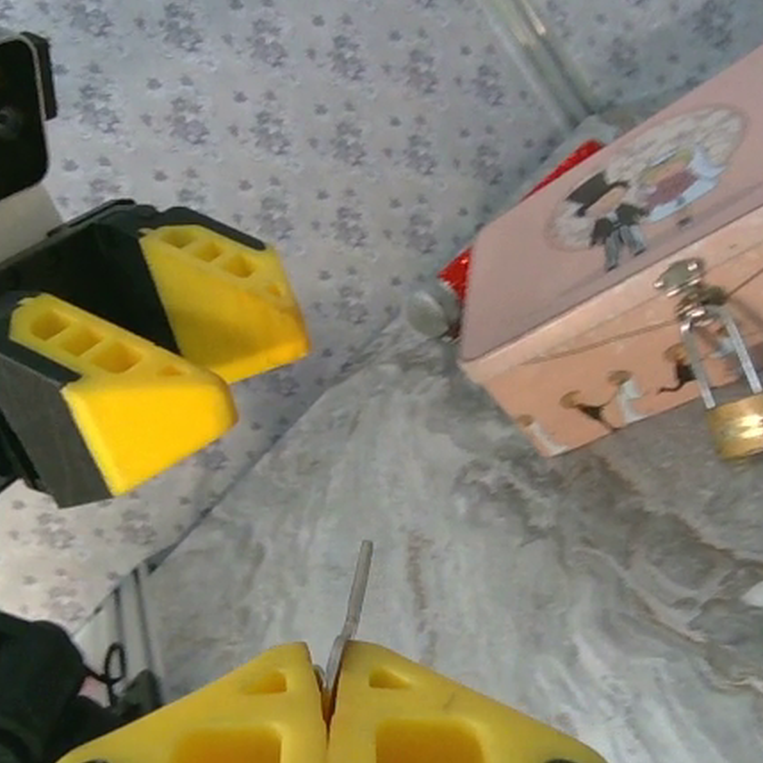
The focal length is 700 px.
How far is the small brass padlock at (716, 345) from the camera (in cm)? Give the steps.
Physical size ≈ 9.4 cm
Endpoints: (685, 261), (756, 453)
Size in pixels = √((756 - 685)² + (453 - 261)²) = 205 px
Depth = focal length × physical size / size in pixels = 700 × 9.4 / 205 = 32.1 cm
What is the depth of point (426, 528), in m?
0.46
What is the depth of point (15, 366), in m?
0.17
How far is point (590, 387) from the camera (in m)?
0.38
